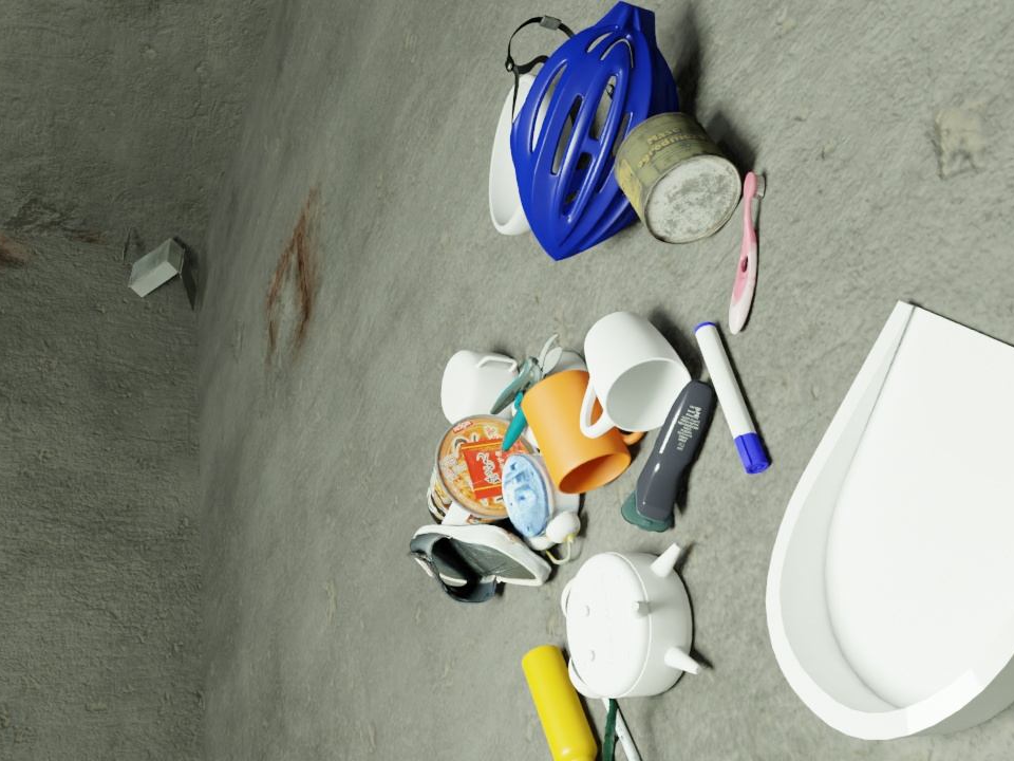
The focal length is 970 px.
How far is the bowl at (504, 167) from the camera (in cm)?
109.3
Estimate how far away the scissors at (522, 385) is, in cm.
101.7
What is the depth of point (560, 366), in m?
1.02
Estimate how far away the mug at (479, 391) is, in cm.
117.1
